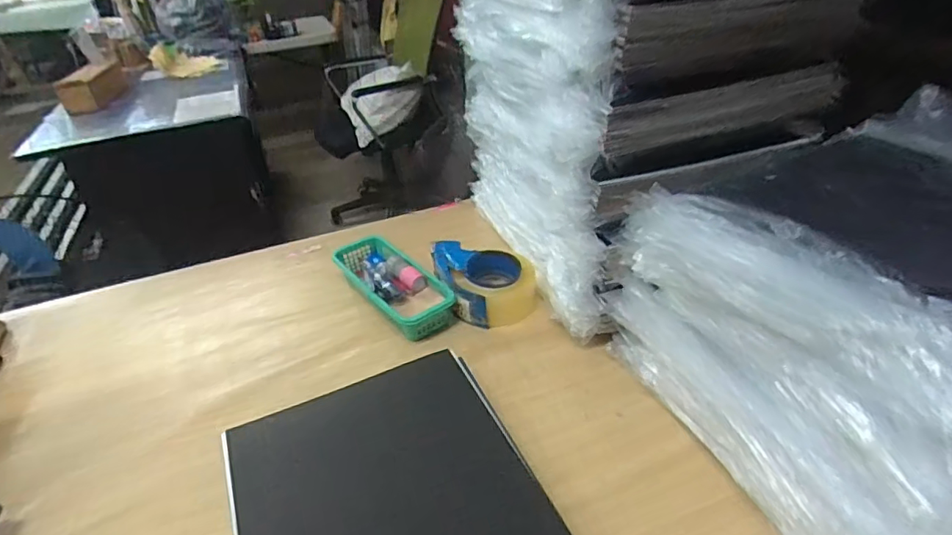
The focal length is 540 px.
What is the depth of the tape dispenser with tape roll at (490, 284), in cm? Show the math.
Edges: (435, 275), (534, 275)
Actual size ≈ 14.0 cm
Apparent size = 534 - 435 = 99 px
Distance from the camera = focal length × actual size / apparent size = 540 × 14.0 / 99 = 76.4 cm
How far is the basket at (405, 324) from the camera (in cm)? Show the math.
Edges: (354, 242), (445, 329)
Actual size ≈ 17.7 cm
Apparent size = √((445 - 354)² + (329 - 242)²) = 126 px
Distance from the camera = focal length × actual size / apparent size = 540 × 17.7 / 126 = 75.9 cm
